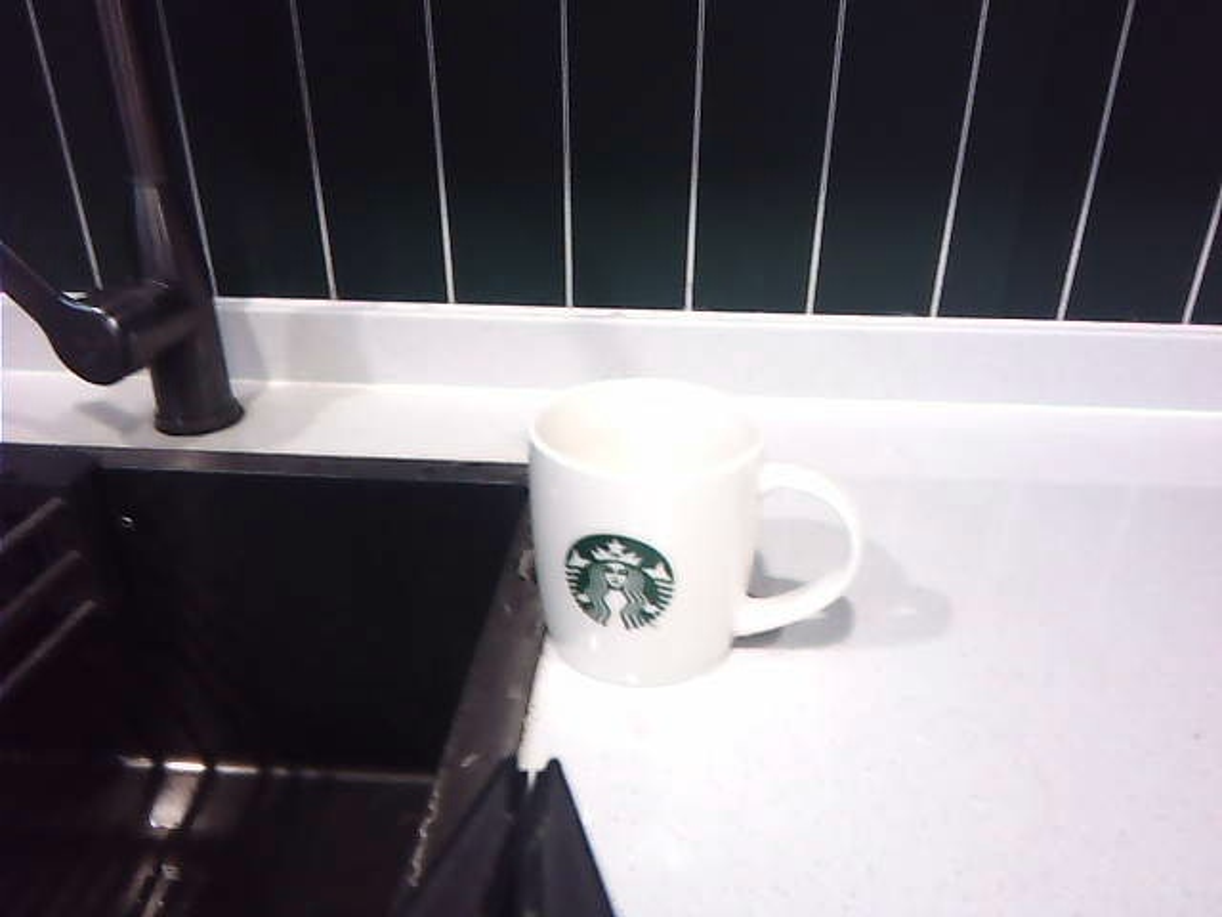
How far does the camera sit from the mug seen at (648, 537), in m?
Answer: about 0.289m
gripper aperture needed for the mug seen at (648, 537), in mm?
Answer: about 115mm
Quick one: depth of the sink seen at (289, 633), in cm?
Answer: about 49.5cm
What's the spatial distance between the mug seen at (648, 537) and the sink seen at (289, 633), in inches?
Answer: about 11.6in
